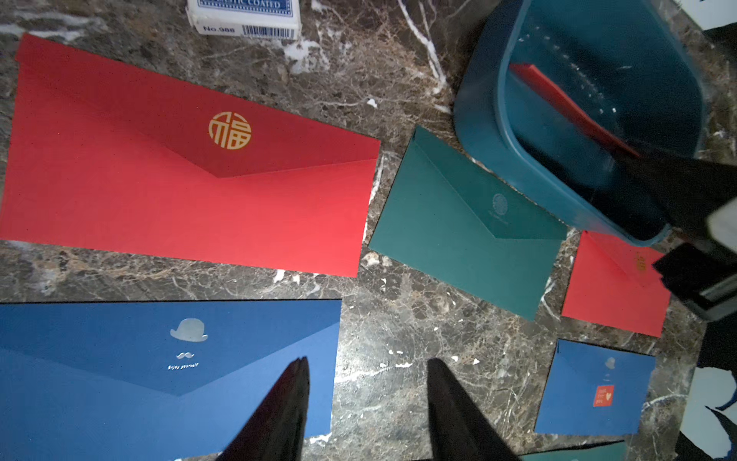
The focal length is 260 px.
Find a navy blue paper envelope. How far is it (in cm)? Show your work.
Pixel: (595, 394)
Opposite edges: (588, 435), (604, 347)
Apparent size = sqrt((604 - 588)^2 + (435 - 347)^2) = 89 px
Real size ≈ 11.2 cm
Depth = focal length * real size / apparent size = 260 * 11.2 / 89 = 32.7 cm
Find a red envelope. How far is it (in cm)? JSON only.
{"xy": [152, 165], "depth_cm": 17.0}
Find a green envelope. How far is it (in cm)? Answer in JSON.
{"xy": [466, 231], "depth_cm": 25.4}
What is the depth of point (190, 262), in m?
0.182
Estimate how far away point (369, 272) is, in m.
0.225
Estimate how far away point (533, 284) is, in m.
0.290
